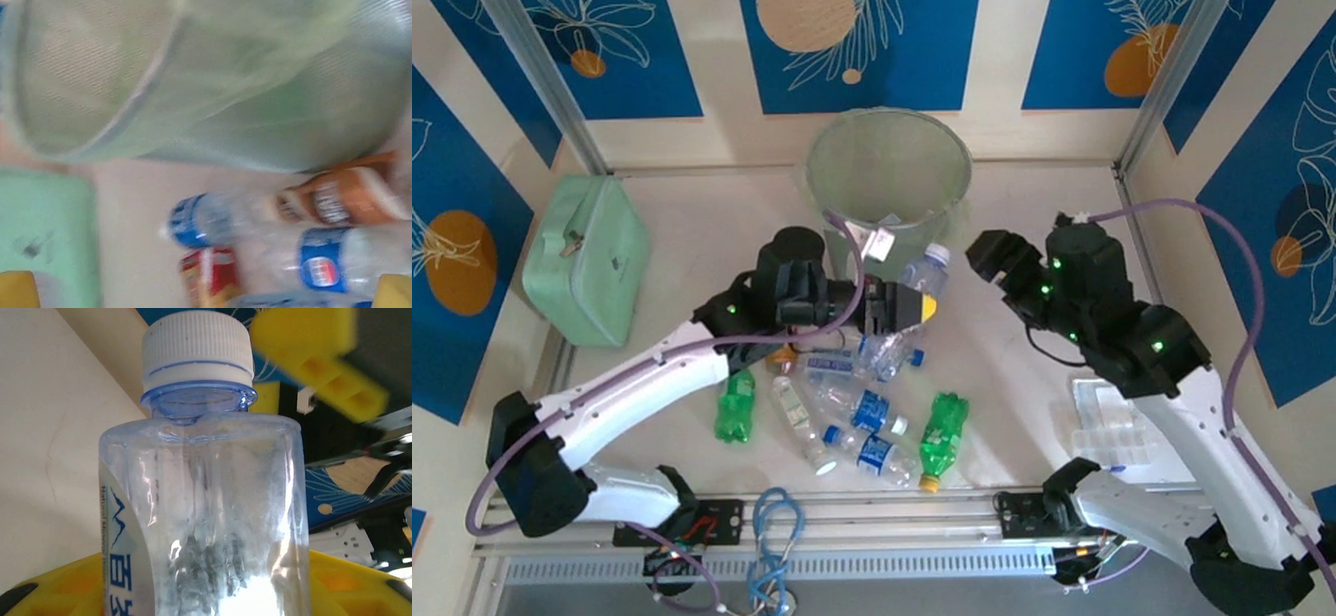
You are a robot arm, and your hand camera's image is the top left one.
[INFO] estimated depth of the brown-labelled bottle at column 350, row 193: 15 inches.
[INFO] required lateral move for the brown-labelled bottle at column 350, row 193: Right.
